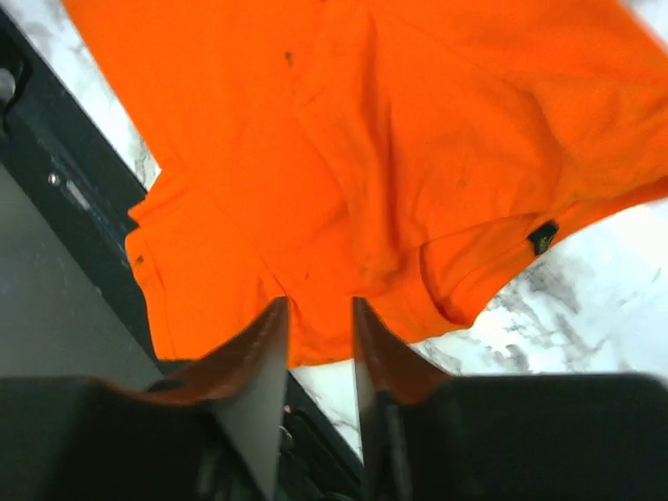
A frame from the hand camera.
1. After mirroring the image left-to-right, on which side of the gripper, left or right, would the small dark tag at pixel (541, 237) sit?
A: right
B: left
B: left
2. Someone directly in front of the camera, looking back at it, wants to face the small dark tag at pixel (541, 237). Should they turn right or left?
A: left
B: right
A: left
